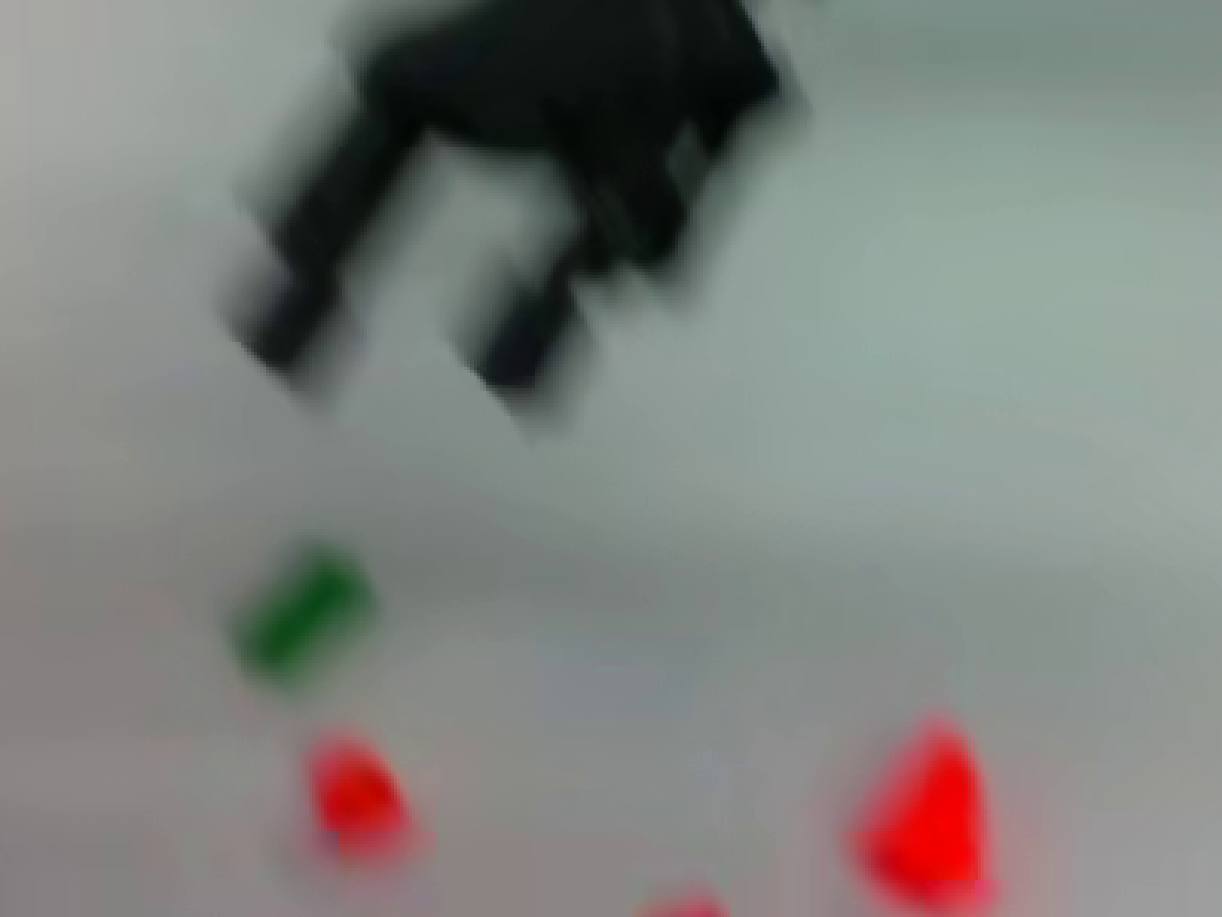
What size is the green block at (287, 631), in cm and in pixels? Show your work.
Actual size ≈ 3.8 cm
Edges: (250, 669), (356, 563)
Size in pixels = sqrt((356 - 250)^2 + (669 - 563)^2) = 150 px
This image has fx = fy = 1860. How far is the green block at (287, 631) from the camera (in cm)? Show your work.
Depth = focal length * actual size / size in pixels = 1860 * 3.8 / 150 = 47.1 cm
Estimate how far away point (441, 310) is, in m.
0.559
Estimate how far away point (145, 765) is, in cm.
42.4
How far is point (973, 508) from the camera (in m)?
0.492
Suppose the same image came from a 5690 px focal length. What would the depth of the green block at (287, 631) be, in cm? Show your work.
Depth = focal length * actual size / size in pixels = 5690 * 3.8 / 150 = 144.1 cm
